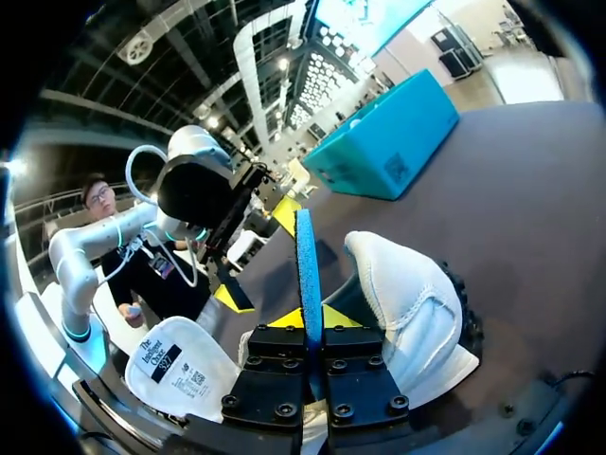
Operator: Along the viewing direction, how far away is the point at (156,139) in cm? Leave out the unit.
Robot: 416.0
Operator: depth from camera for the point at (374,133)
(in cm) Leave out the unit.
Robot: 28.1
Operator: Next: the point at (349,203) or the point at (230,80), which is closer to the camera?
Robot: point at (349,203)
